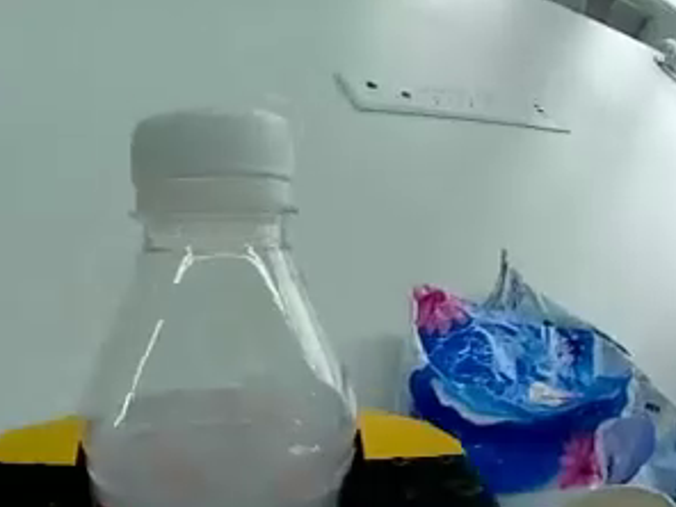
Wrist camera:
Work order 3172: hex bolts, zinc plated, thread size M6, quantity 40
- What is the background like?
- A plain, pale white surface
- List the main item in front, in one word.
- Bottle
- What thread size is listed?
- The listed thread size is M6.
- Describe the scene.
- A clear plastic bottle with a white cap stands close to the camera, between black and yellow gripper parts. To its right is a shiny blue and white plastic package with pink flower shapes. Behind them is a pale surface with a long white strip on it.
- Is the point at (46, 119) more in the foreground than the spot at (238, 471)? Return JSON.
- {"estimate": false}
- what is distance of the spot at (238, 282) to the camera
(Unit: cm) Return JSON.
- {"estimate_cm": 7.9}
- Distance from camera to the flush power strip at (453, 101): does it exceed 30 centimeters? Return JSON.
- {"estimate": true}
